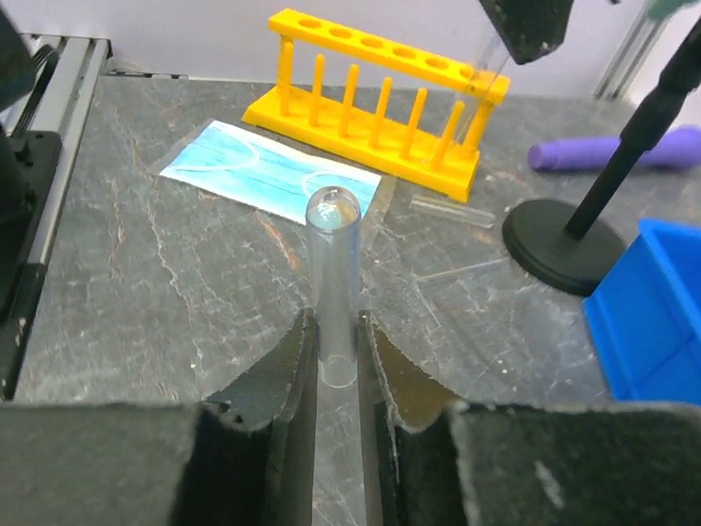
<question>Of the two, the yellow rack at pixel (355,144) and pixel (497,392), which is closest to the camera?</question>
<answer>pixel (497,392)</answer>
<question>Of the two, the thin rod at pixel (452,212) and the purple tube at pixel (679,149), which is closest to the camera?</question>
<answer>the thin rod</answer>
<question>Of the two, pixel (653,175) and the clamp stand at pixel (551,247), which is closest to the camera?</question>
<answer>the clamp stand at pixel (551,247)</answer>
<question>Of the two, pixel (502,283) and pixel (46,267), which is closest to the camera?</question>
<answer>pixel (46,267)</answer>
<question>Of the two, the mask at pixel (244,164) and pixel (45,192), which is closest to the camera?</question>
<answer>pixel (45,192)</answer>
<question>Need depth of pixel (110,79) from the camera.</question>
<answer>about 49.0 cm</answer>
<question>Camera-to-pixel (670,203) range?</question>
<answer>about 50.6 cm</answer>
